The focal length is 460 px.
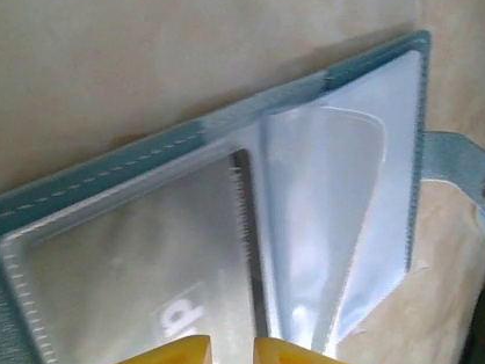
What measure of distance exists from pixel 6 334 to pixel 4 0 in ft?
0.189

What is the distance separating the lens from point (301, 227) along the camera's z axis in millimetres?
131

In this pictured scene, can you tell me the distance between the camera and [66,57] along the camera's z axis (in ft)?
0.265

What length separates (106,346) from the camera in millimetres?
96

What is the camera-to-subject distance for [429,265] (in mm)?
234

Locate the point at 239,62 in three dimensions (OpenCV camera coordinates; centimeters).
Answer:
(-0.1, -2.8, 10.9)

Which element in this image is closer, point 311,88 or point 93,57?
point 93,57

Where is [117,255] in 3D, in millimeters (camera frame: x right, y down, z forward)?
(-26, 15, 93)

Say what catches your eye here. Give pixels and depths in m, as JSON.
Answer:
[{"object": "card holder", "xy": [156, 259], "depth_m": 0.099}]

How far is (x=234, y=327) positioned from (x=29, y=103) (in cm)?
7.8

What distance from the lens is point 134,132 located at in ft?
0.310

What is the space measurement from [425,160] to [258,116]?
0.097 meters

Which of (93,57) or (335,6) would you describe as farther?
(335,6)

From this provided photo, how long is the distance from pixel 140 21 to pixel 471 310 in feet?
1.014

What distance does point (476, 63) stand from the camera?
205 millimetres

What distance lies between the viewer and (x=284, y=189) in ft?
0.398

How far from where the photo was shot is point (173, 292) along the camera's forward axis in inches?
4.13
